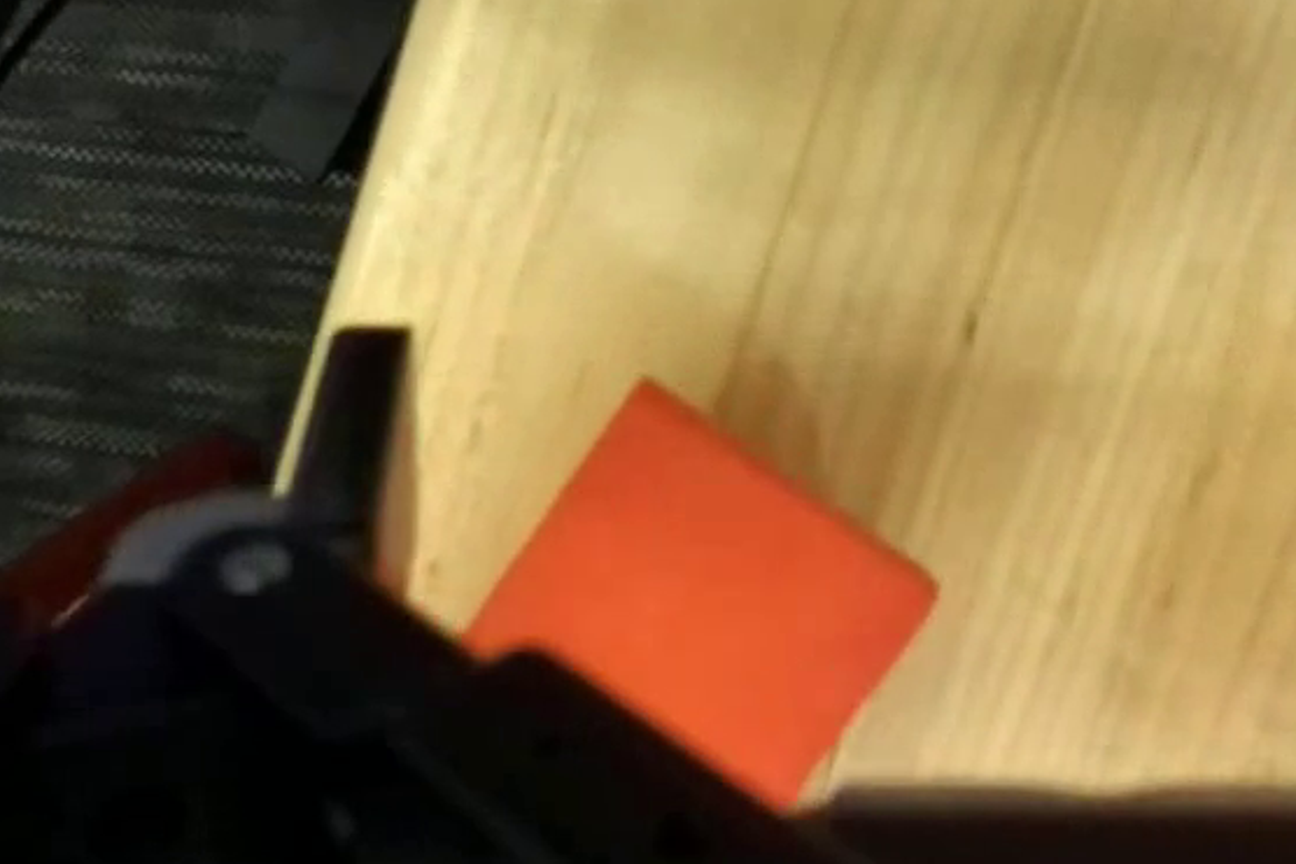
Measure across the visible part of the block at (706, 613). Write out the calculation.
Physical span ~ 3.7 cm
Endpoints: (551, 505), (855, 718)
Span in the image = sqrt((855 - 551)**2 + (718 - 505)**2) = 371 px
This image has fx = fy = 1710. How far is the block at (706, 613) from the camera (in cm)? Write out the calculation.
Depth = focal length * physical span / span in the image = 1710 * 3.7 / 371 = 17.1 cm
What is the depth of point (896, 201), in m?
0.208
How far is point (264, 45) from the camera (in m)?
1.306
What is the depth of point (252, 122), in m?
1.311
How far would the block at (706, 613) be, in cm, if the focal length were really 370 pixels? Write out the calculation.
Depth = focal length * physical span / span in the image = 370 * 3.7 / 371 = 3.7 cm
